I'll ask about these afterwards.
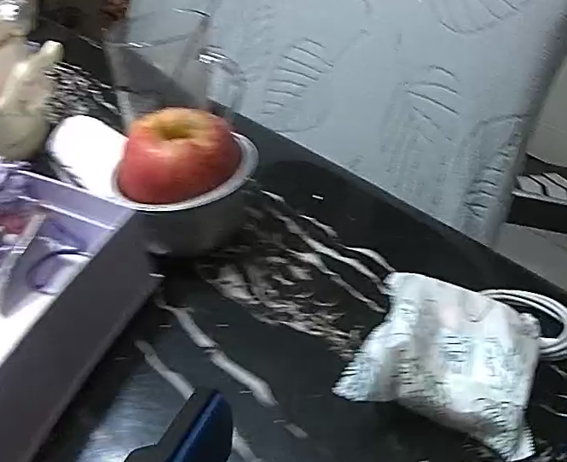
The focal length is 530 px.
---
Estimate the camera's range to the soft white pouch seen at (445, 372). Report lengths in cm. around 22.8 centimetres
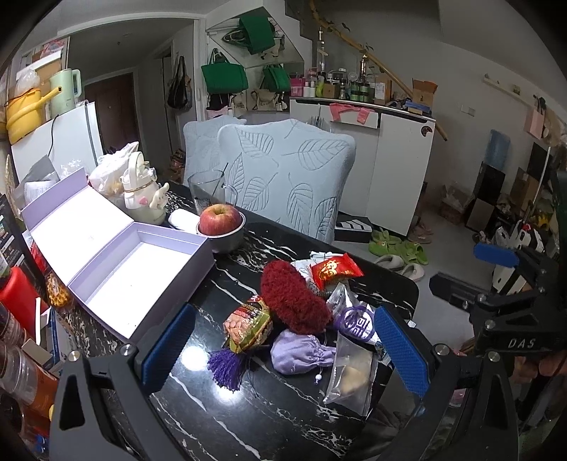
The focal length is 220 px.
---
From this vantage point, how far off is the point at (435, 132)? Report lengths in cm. around 172.7 centimetres
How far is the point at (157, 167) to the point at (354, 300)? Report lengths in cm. around 382.8 centimetres
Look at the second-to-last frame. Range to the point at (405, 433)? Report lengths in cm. around 24.0 centimetres
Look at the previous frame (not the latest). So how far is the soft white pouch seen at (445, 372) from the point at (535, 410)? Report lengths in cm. around 6.4 centimetres
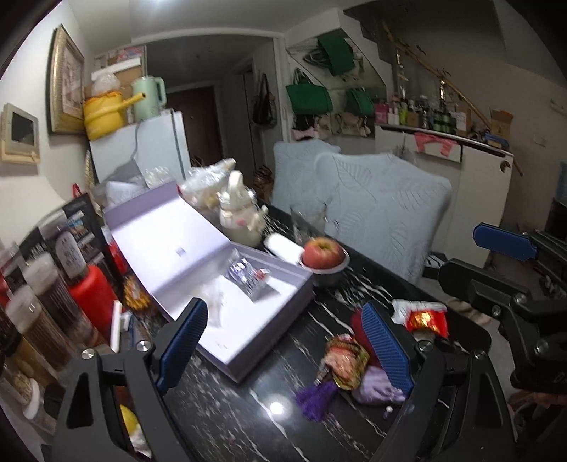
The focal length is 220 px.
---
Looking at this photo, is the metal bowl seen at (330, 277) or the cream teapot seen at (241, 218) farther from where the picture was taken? the cream teapot
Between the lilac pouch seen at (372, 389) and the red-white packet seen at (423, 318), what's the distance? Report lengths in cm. around 12.0 centimetres
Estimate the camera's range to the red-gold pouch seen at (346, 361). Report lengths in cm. around 23.2 centimetres
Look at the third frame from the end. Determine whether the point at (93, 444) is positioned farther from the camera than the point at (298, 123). nope
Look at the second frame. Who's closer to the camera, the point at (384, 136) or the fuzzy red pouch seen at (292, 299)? the fuzzy red pouch seen at (292, 299)
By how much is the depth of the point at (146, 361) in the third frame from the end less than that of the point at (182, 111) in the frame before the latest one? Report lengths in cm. 165.6 centimetres
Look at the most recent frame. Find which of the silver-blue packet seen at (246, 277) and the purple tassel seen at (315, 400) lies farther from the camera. the silver-blue packet
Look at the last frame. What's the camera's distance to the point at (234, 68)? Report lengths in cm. around 239.1 centimetres
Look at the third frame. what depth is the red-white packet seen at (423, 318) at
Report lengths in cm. around 24.4 centimetres
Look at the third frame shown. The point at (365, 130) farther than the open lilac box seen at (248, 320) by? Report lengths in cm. around 190.5 centimetres
